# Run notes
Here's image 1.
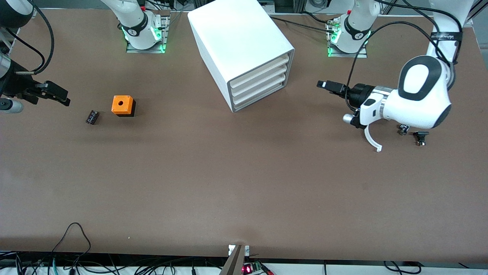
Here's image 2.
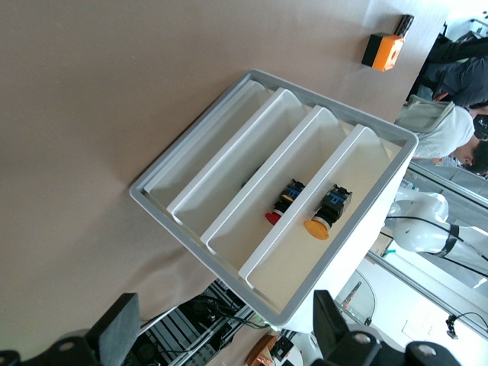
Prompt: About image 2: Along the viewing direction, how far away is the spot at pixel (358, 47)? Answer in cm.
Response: ~74 centimetres.

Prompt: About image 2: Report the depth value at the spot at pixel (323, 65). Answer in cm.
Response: ~66 centimetres.

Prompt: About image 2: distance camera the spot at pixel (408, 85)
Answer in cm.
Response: ~129 centimetres.

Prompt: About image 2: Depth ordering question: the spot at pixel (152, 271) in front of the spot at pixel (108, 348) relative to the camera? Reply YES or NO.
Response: NO.

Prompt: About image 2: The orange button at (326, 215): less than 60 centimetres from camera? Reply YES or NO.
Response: YES.

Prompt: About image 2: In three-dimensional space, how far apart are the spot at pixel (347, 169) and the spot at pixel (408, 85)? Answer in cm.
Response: ~112 centimetres.

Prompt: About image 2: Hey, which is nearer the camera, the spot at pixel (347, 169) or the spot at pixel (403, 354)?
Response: The spot at pixel (403, 354).

